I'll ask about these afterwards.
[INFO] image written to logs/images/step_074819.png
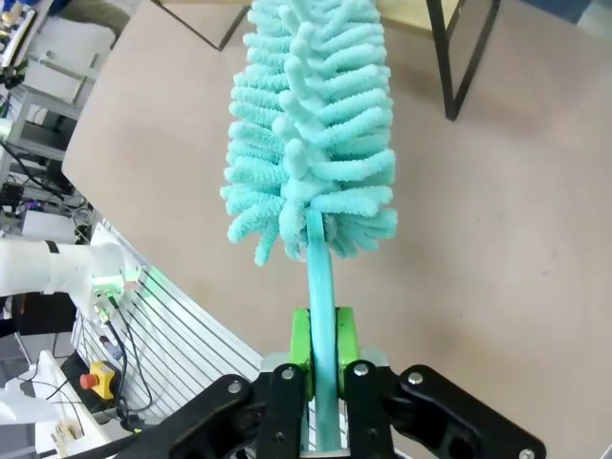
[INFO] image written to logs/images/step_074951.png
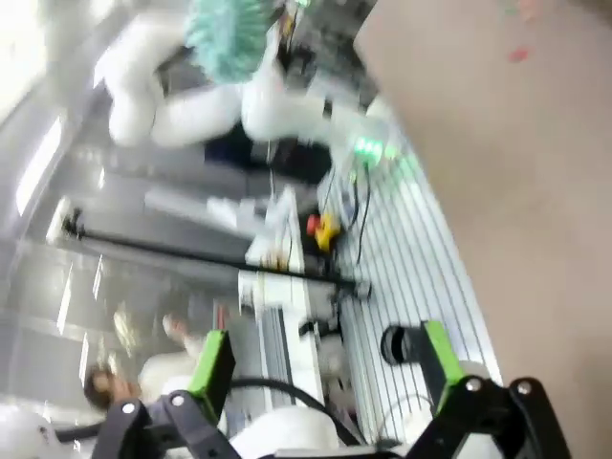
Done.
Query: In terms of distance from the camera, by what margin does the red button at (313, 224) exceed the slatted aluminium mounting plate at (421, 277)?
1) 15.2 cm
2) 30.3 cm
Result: 2
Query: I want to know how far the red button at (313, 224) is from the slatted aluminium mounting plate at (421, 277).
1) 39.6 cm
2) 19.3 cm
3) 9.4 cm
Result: 1
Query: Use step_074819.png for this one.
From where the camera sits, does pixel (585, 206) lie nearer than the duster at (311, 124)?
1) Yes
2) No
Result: 2
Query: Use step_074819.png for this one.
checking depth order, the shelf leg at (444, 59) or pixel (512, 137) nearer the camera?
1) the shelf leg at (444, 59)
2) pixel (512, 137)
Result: 1
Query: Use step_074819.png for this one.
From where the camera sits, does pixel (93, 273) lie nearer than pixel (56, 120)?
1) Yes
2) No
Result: 1
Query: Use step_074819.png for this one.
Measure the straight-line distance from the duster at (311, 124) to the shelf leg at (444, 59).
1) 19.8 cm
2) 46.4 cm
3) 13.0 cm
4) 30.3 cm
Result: 1
